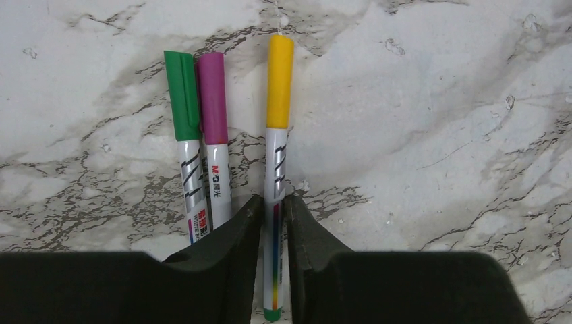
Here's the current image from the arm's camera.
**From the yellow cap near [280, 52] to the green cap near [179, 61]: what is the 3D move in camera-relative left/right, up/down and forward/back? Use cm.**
4.5 cm to the left, 0.6 cm down, 0.5 cm back

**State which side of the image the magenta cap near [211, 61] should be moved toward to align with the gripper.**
right

